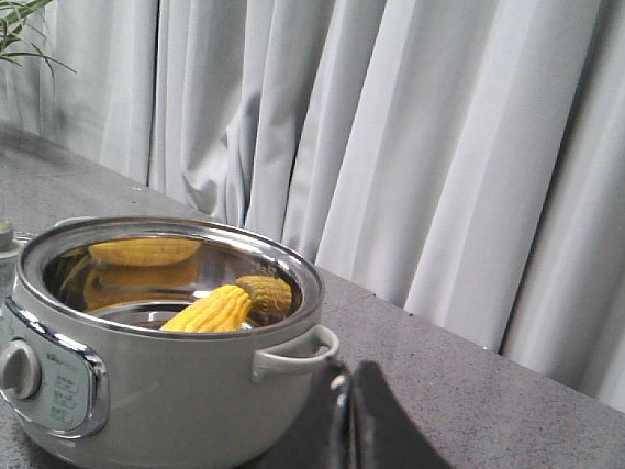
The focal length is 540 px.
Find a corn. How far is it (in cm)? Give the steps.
Position in the image: (137, 252)
Edges: (89, 252), (194, 252)
Size in the image = 194 - 89 = 105 px
Real size ~ 9.8 cm
Depth = focal length * real size / size in the image = 540 * 9.8 / 105 = 50.4 cm
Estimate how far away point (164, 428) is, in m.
0.37
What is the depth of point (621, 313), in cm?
67.6
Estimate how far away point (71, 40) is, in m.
1.16
